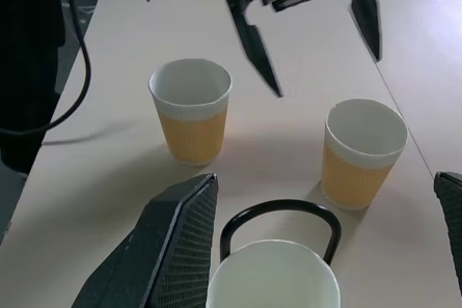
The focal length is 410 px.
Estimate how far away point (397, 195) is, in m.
0.41
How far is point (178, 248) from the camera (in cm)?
7.1
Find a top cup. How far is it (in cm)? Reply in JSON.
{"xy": [190, 89], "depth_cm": 40.9}
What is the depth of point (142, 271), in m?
0.06
